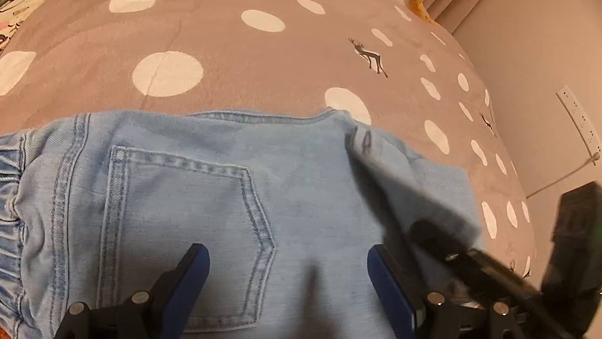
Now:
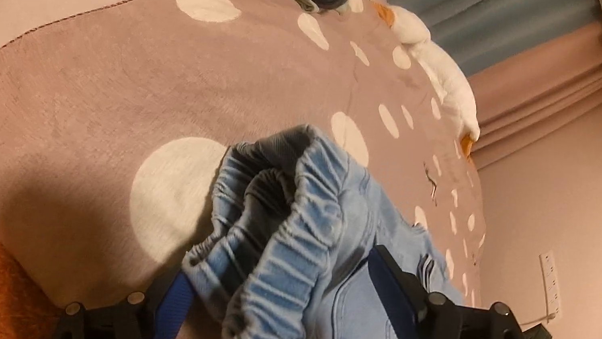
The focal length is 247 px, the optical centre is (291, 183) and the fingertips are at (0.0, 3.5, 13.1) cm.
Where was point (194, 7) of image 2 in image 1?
[5, 84]
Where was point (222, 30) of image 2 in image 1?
[23, 83]
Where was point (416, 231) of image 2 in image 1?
[310, 121]
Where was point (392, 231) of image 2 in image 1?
[210, 147]
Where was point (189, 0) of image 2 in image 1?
[1, 83]
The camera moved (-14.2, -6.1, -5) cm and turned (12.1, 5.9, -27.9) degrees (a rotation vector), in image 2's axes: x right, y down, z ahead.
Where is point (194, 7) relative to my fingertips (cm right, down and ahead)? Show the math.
Same point in image 1: (5, 84)
Lens distortion: too large to triangulate
Estimated depth ~ 14.6 cm
Right of the camera ~ -7.6 cm
Down from the camera ~ -13.8 cm
Offset = (right, down, depth) - fingertips = (-7.6, -13.8, 14.6) - (0.0, 3.5, 13.1) = (-7.6, -17.3, 1.5) cm
Between the fingers? no
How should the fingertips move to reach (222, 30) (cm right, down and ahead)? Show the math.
Same point in image 1: (23, 83)
Lens distortion: too large to triangulate
Estimated depth ~ 16.1 cm
Right of the camera ~ -5.4 cm
Down from the camera ~ -11.9 cm
Offset = (right, down, depth) - fingertips = (-5.4, -11.9, 16.1) - (0.0, 3.5, 13.1) = (-5.4, -15.4, 3.0) cm
Between the fingers? no
